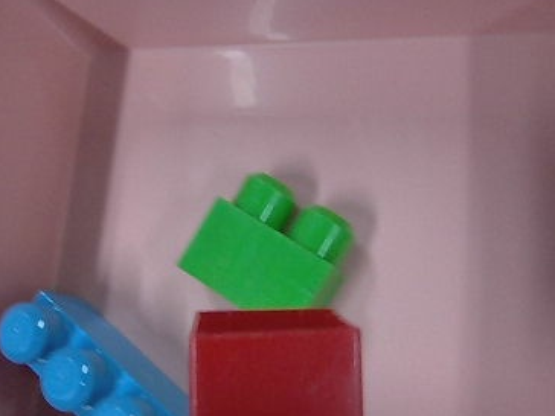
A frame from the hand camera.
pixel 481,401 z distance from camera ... 0.306 m
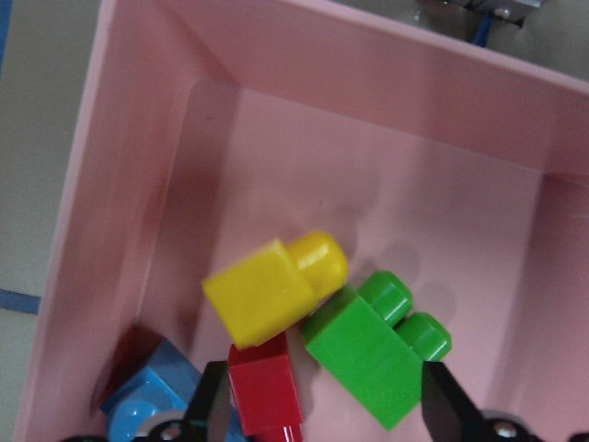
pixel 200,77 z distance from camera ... 0.215 m
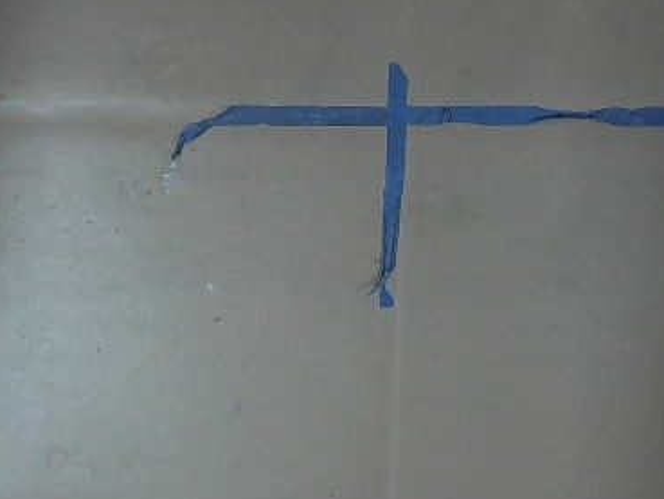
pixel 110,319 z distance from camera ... 0.448 m
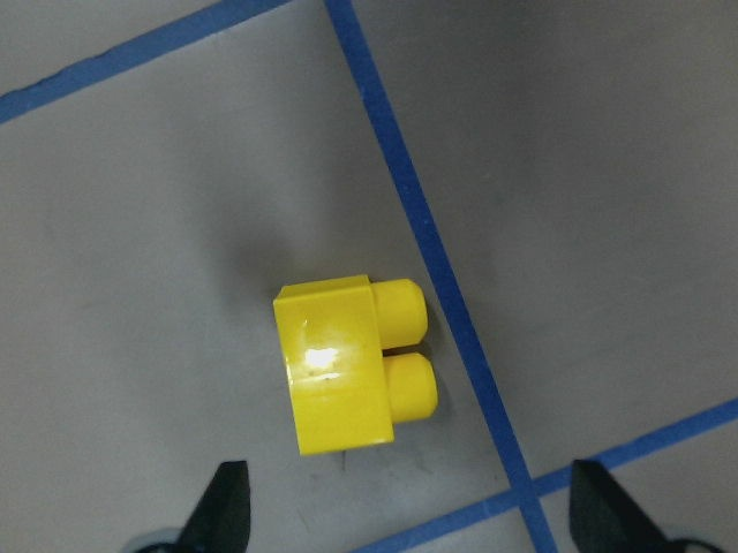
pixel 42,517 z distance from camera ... 0.236 m
